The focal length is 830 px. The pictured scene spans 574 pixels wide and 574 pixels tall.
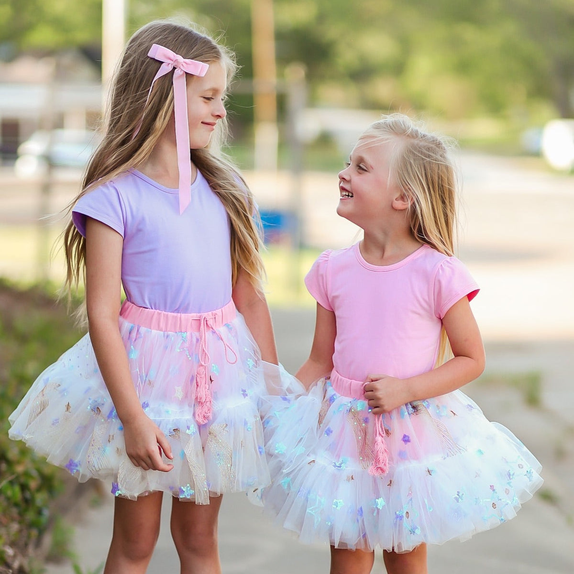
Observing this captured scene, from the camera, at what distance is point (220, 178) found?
2.26 m

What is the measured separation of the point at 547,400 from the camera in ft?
16.8

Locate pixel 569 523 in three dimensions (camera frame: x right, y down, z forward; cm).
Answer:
(117, 97, 344)

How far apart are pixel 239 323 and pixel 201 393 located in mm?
264

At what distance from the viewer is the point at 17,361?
4.11 meters

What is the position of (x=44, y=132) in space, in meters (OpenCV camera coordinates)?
(-2.14, -1.36, 7.36)

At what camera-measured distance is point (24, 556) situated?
258 centimetres

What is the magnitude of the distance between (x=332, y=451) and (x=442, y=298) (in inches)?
18.0

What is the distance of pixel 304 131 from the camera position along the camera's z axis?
29.8 ft

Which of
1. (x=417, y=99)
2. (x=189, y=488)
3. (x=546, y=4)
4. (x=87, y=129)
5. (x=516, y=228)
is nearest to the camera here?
(x=189, y=488)

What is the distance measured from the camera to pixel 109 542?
3111 mm

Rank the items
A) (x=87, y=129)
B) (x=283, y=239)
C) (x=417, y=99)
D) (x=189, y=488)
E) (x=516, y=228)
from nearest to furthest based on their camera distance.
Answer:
1. (x=189, y=488)
2. (x=87, y=129)
3. (x=283, y=239)
4. (x=516, y=228)
5. (x=417, y=99)

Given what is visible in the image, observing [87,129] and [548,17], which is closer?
[87,129]

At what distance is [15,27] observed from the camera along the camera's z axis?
547 inches

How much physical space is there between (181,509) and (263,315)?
56cm

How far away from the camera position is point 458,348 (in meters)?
2.02

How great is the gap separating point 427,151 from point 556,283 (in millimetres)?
7913

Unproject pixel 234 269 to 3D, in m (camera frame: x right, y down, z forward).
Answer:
(-0.14, -0.05, 2.29)

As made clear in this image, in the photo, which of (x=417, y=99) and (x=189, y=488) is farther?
(x=417, y=99)

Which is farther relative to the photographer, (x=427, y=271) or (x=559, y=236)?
(x=559, y=236)

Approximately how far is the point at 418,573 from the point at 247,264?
3.02ft

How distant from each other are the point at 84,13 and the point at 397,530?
82.2ft

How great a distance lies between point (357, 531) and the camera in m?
1.96
